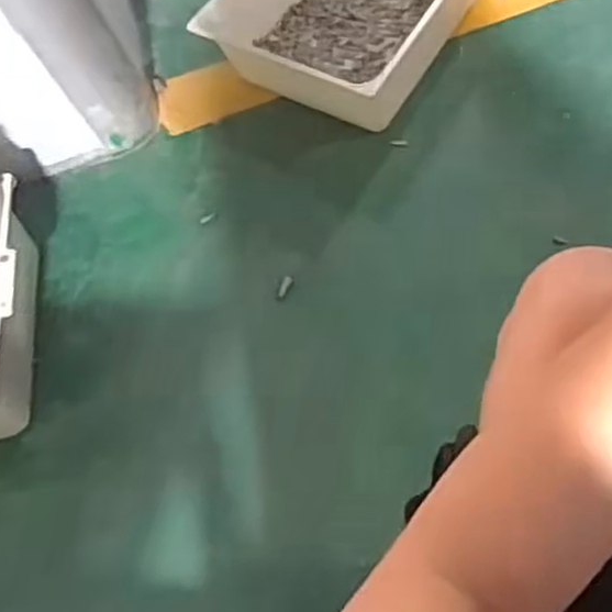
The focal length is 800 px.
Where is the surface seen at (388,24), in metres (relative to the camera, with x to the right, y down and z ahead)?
(0.113, -0.397, 1.079)

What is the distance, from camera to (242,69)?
3.447 ft

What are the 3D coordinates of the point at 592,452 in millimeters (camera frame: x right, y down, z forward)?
(119, 60, 330)

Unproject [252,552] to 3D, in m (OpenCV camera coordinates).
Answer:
(-0.041, 0.226, 0.849)

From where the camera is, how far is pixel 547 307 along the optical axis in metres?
0.383

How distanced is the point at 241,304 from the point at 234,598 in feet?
0.950

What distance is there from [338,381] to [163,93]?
489 millimetres

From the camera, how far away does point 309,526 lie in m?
0.856

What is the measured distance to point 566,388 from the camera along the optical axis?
337 mm

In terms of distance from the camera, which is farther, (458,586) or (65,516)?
(65,516)

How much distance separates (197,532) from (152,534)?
0.043 meters

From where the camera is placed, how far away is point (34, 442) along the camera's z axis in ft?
3.150

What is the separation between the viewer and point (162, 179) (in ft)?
3.506

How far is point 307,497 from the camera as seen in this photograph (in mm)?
867

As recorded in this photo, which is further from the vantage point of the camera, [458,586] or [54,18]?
[54,18]

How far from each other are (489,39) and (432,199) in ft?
0.873

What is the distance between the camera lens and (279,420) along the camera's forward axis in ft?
2.943

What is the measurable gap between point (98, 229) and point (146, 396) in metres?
0.234

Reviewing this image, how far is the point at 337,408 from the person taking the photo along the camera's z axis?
2.921 ft

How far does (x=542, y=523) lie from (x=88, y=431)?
68.9 cm
